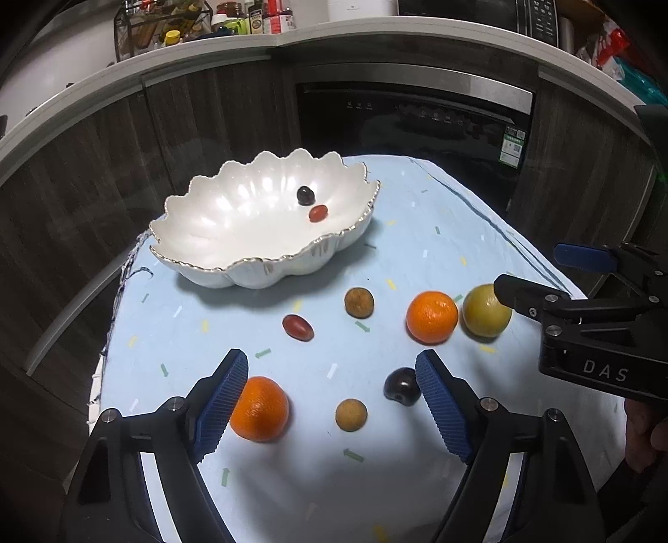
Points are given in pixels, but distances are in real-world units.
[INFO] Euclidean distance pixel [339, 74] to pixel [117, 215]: 595mm.
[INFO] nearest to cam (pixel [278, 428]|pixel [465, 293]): Pixel [278, 428].
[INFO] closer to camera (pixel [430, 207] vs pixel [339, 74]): Pixel [430, 207].
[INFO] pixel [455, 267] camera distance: 266mm.
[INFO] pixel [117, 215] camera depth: 381mm.
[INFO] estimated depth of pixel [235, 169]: 371mm.
